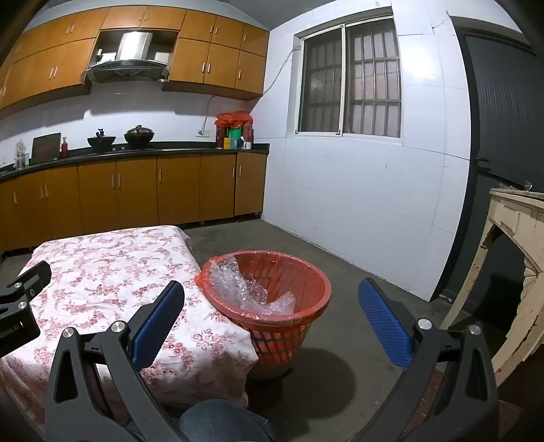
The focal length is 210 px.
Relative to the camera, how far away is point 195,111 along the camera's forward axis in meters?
2.087

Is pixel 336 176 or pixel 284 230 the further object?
pixel 284 230

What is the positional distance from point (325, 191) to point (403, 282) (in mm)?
942

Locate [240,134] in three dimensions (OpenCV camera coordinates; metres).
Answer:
(-0.364, -1.001, 2.264)

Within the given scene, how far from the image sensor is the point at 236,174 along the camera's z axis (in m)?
2.076

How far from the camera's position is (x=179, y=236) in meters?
0.622

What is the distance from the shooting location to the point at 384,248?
1.306 metres

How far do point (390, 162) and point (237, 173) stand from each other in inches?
56.69

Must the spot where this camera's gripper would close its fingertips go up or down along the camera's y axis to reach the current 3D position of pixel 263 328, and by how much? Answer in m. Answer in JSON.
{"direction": "down", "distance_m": 0.139}

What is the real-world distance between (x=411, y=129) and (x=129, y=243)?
154.9cm

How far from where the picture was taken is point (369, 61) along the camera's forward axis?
1287 mm

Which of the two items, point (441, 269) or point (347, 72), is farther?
point (347, 72)

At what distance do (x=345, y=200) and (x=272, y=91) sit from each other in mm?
1476

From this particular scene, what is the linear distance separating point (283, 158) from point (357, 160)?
2.732 ft

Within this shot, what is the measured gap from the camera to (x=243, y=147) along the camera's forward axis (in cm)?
225.4

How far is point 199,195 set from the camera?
1.903 m

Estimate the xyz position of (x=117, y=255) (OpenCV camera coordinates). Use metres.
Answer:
(-0.414, 0.090, 0.444)

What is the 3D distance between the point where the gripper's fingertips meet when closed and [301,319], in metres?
0.237

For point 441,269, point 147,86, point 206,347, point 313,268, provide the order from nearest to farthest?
point 206,347 < point 313,268 < point 441,269 < point 147,86

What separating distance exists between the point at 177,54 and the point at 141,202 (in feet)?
4.940

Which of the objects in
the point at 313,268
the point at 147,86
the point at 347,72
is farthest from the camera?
the point at 147,86

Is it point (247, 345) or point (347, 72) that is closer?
point (247, 345)

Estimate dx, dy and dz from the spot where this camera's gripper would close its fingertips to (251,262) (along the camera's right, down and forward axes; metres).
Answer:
(-0.056, 0.074, 0.429)

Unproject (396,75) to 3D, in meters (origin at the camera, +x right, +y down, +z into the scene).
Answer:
(0.994, -1.161, 1.140)

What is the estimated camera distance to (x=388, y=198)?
1244 mm

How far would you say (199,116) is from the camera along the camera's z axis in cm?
213.8

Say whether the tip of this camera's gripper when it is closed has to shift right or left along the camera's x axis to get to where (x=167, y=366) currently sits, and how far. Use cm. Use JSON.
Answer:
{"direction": "left", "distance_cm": 14.4}
